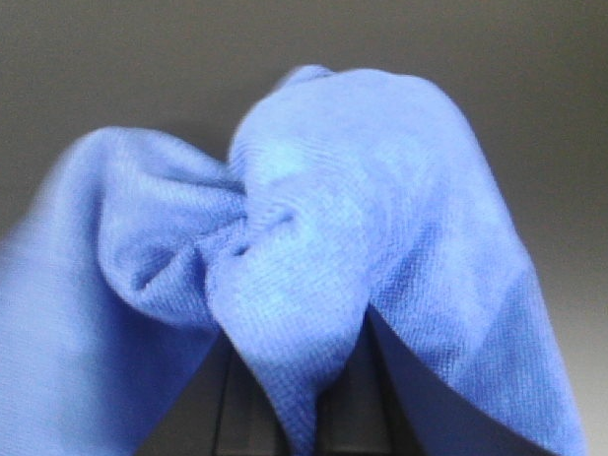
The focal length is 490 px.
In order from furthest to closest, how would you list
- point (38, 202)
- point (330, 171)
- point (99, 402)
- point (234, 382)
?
point (38, 202)
point (99, 402)
point (330, 171)
point (234, 382)

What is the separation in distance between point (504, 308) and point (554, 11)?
0.115 metres

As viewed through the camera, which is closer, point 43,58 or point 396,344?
point 396,344

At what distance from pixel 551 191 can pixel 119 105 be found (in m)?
0.153

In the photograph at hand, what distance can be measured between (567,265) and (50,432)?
16.6 cm

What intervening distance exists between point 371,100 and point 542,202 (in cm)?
7.3

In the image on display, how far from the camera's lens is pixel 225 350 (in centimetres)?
9.0

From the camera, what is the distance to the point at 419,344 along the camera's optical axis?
147 mm

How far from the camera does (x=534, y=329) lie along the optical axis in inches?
5.92

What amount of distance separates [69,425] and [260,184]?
0.303 feet

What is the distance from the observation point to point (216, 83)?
175mm

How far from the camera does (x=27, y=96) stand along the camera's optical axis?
173mm

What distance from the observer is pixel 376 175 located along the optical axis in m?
0.116

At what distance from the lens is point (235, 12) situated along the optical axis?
7.13 inches

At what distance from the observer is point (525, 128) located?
0.172 meters

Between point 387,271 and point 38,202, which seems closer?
point 387,271

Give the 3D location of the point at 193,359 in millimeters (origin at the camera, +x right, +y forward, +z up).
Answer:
(-35, 158, -42)

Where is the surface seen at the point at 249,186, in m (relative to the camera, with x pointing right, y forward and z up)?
(-0.012, 0.110, 0.009)

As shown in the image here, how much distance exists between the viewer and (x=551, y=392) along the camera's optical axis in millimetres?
145

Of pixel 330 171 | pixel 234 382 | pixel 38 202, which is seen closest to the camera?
pixel 234 382

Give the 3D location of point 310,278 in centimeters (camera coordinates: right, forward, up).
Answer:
(0.1, 9.0, -0.9)

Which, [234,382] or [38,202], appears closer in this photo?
[234,382]

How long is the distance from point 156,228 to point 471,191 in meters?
0.099
